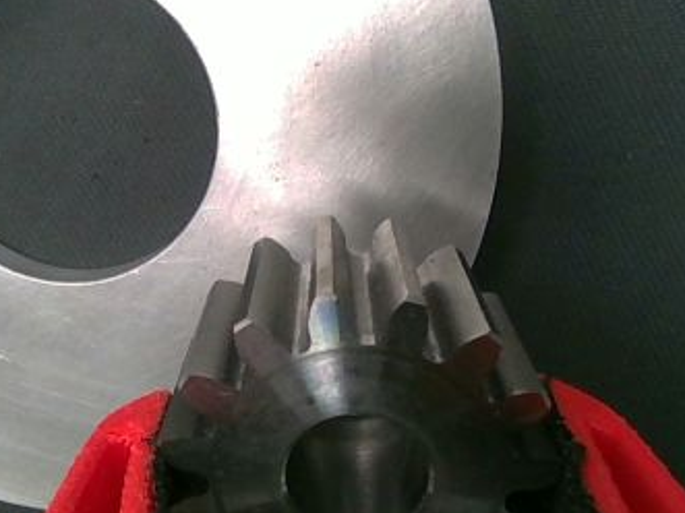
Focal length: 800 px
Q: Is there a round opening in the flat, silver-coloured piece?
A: Yes, the flat, silver-coloured piece has a round opening.
Q: camera to the steel gear at x=354, y=433 distance pls
Give it in centimeters. Tell me briefly.
A: The camera is 8.3 cm from the steel gear at x=354, y=433.
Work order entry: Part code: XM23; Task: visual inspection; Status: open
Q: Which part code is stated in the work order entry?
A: The part code stated in the work order entry is XM23.
Q: Tell which is farther away: the spot at x=145, y=303 or the spot at x=230, y=416. Tell me briefly.
A: The spot at x=145, y=303 is more distant.
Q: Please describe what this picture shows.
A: The picture shows a dark metal gear held between two red gripper fingers, with a flat, shiny metal piece containing a round hole lying behind it on a dark surface.
Q: Where along the depth axis is the spot at x=582, y=158, counting from the camera in centimeters? Tell me briefly.
A: About 12.7 cm from the camera.
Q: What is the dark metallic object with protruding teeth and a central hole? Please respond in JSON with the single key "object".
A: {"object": "gear"}
